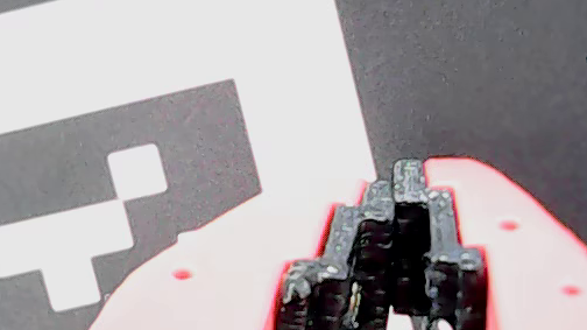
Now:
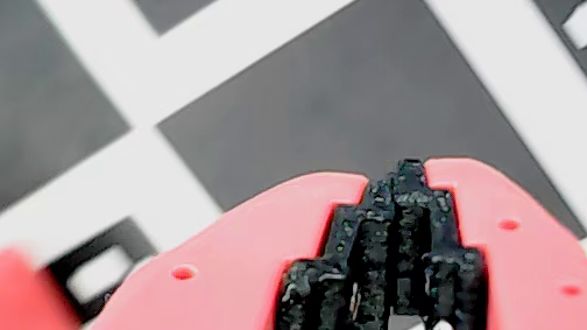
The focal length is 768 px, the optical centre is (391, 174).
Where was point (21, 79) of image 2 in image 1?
out of view
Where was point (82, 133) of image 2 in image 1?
out of view
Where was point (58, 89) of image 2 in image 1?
out of view
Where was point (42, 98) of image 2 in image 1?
out of view
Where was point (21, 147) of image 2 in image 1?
out of view
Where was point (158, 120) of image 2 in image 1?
out of view
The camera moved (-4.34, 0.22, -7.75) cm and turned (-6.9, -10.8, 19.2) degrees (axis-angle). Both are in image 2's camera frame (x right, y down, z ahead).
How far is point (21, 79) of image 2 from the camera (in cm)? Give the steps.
In image 1: out of view, so can't triangulate
Estimated depth ≈ 27.8 cm
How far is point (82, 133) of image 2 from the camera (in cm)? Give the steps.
In image 1: out of view, so can't triangulate
Estimated depth ≈ 27.9 cm
